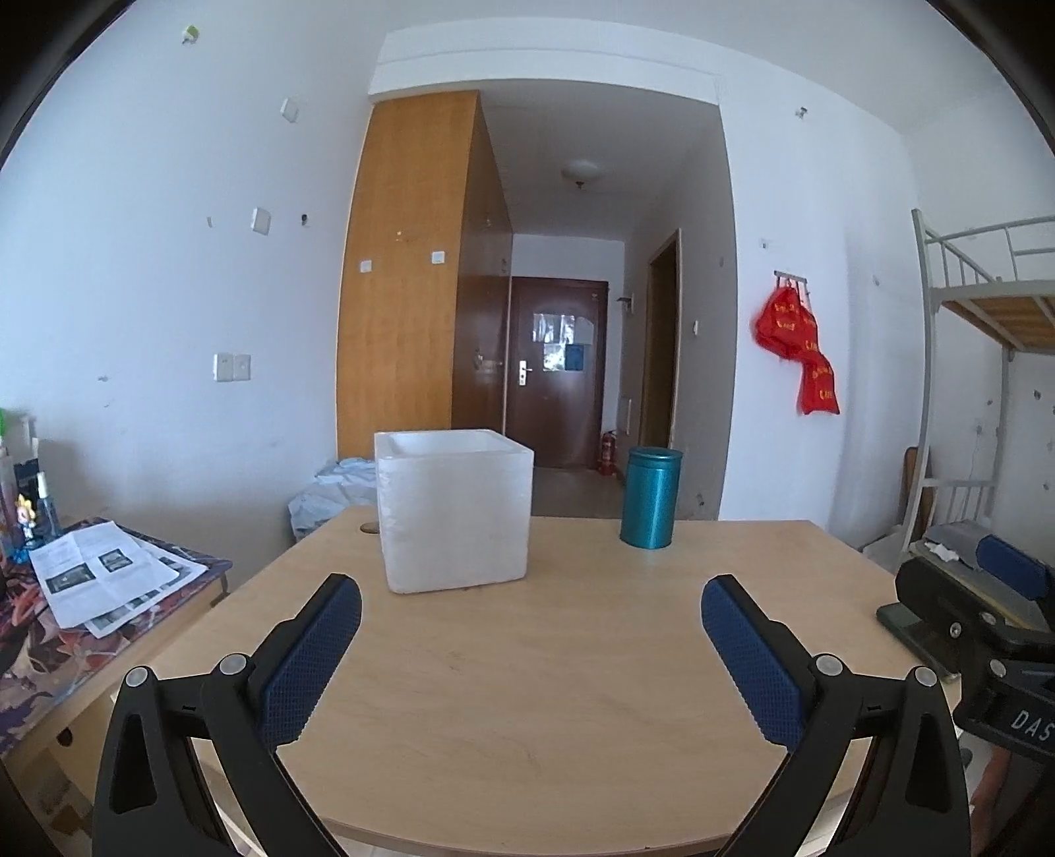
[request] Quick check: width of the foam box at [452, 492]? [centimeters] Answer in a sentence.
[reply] The width of the foam box at [452, 492] is 17.0 centimetres.
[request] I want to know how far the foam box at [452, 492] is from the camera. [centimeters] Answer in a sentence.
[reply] The range from the camera to the foam box at [452, 492] is 41.9 centimetres.
